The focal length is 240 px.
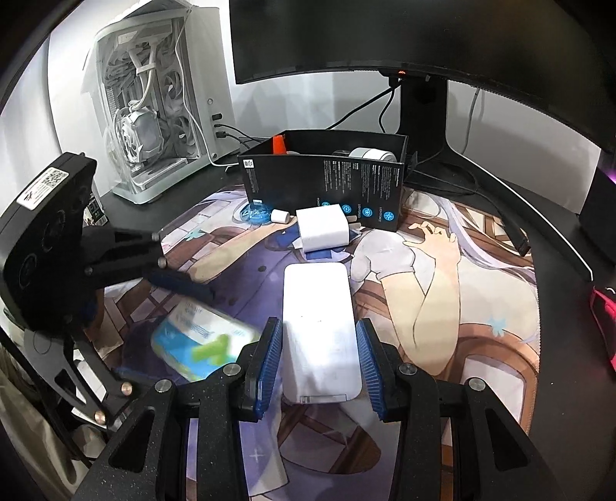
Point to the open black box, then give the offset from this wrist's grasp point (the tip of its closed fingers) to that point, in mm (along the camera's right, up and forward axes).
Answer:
(323, 181), offset (3, 119, 87)

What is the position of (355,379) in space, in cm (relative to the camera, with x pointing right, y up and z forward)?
(1.8, -5.7, 11.0)

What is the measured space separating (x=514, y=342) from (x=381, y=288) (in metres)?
0.120

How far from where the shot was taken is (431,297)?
16.8 centimetres

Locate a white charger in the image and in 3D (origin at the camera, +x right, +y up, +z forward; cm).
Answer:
[321,227], at (0.2, 3.4, 19.9)

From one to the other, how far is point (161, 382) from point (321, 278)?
105 mm

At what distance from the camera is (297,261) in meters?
0.208

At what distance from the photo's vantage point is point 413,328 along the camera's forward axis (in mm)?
151

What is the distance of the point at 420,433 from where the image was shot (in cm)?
4.8

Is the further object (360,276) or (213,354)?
(360,276)

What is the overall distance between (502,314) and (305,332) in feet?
0.516

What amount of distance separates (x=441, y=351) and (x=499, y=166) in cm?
55.6

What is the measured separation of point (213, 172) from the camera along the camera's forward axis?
1.358ft

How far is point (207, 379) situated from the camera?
7.0 cm

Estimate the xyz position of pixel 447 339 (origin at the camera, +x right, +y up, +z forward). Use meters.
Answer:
(0.089, -0.050, 0.141)

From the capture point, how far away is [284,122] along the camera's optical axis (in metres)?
0.707

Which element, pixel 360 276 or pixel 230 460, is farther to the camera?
pixel 360 276

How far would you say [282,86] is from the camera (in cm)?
60.7

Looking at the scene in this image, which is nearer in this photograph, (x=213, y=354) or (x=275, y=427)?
(x=275, y=427)
